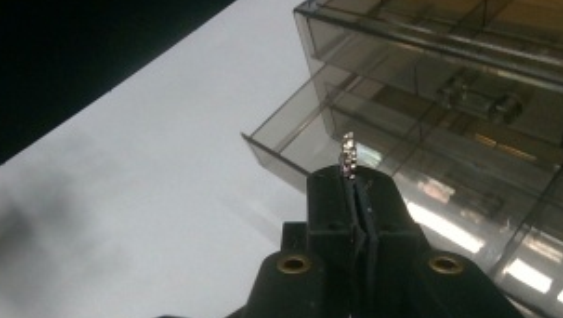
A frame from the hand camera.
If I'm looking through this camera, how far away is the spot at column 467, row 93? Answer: 17.7 centimetres
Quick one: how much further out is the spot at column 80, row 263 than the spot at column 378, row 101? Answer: 6.6 centimetres
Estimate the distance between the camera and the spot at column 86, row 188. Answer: 35.7 centimetres
